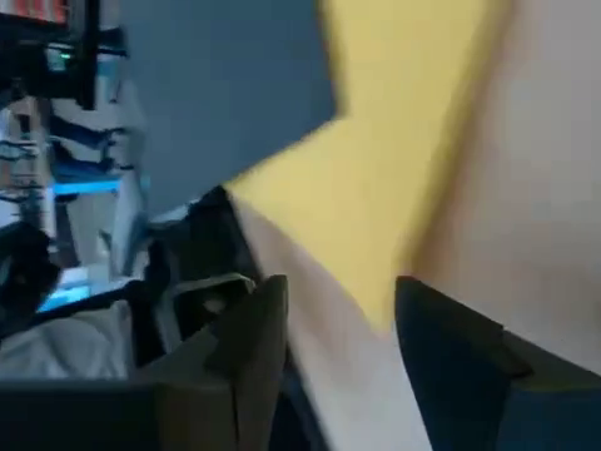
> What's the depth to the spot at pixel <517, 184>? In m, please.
About 0.099 m
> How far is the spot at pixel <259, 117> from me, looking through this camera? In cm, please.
About 19.5 cm
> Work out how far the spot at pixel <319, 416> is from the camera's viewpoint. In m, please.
About 0.192 m
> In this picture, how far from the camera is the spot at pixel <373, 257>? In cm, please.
About 14.2 cm
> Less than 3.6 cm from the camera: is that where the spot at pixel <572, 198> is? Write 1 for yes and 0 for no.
0
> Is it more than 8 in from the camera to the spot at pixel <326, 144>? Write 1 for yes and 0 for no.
0
